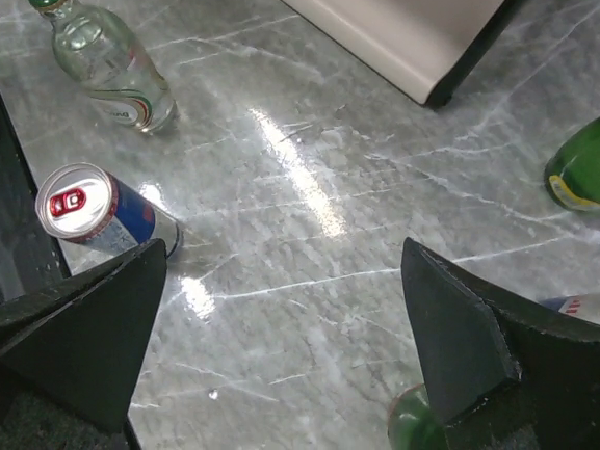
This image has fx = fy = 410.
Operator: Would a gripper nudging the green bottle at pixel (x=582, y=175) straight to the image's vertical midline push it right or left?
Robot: Left
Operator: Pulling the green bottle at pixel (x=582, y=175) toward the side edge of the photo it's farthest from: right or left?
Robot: Left
